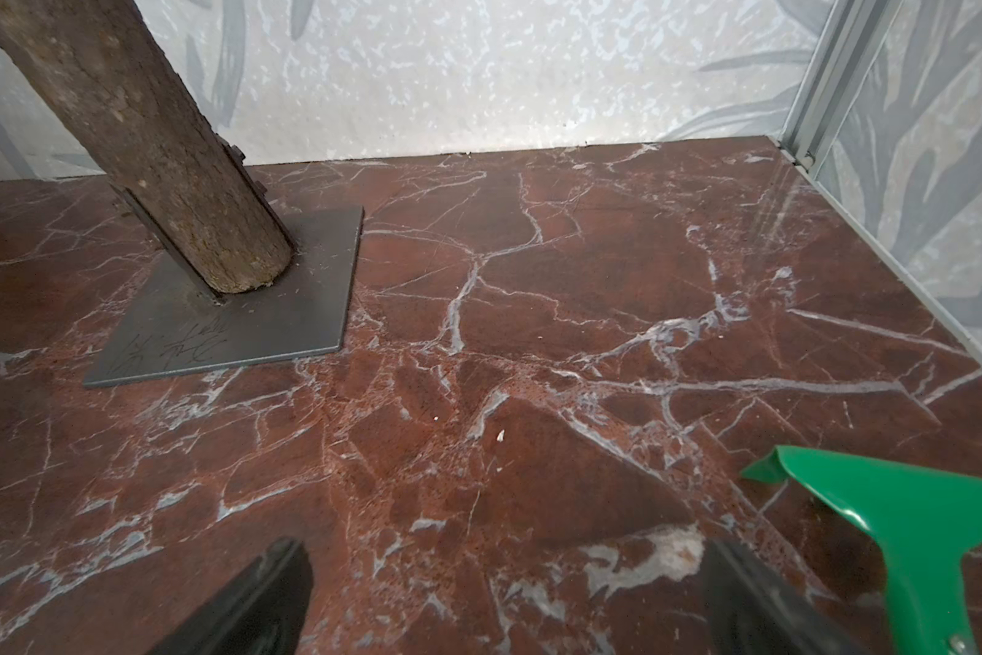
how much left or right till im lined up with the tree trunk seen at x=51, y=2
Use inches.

Compared with the fingertips, the tree trunk seen at x=51, y=2 sits off to the side by 7.1 inches left.

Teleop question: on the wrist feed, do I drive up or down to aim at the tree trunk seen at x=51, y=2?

In the wrist camera frame, the gripper points at the tree trunk seen at x=51, y=2 by going up.

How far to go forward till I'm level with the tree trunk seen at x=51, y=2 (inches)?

In the gripper's forward direction, the gap from the tips to the tree trunk seen at x=51, y=2 measures 5.3 inches.

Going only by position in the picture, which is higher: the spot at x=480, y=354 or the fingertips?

In the picture, the spot at x=480, y=354 appears higher than the fingertips.

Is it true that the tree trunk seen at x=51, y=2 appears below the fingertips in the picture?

No.

